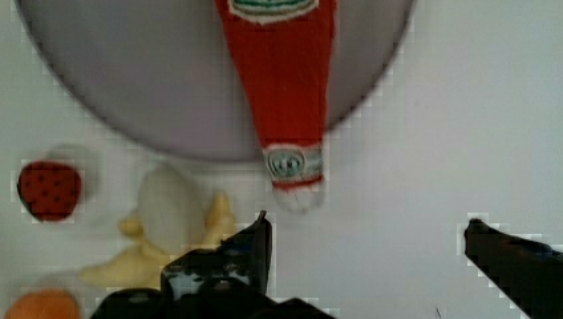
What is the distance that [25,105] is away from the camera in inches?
11.71

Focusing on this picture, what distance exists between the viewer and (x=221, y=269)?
0.111m

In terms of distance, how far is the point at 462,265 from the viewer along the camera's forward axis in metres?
0.268

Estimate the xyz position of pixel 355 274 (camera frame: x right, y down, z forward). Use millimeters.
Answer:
(44, 76, 266)

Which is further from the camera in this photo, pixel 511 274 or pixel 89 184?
pixel 89 184

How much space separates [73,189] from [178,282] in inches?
8.31

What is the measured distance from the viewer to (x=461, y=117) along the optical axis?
288 millimetres

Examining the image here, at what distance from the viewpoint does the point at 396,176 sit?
0.913 feet

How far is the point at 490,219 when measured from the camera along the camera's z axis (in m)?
0.276

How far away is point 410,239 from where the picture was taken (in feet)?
0.885

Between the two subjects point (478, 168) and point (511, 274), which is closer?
point (511, 274)

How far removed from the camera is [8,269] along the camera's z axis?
28.2 cm

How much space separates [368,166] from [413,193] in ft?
0.114

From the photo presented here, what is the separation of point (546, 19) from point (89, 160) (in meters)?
0.347

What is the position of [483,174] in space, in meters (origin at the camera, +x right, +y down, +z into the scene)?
(0.134, 0.012, 0.281)

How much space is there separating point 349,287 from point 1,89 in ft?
0.933

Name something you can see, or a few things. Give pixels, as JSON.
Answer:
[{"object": "plate", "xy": [133, 87]}, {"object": "ketchup", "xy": [283, 87]}]

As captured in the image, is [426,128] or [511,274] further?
[426,128]
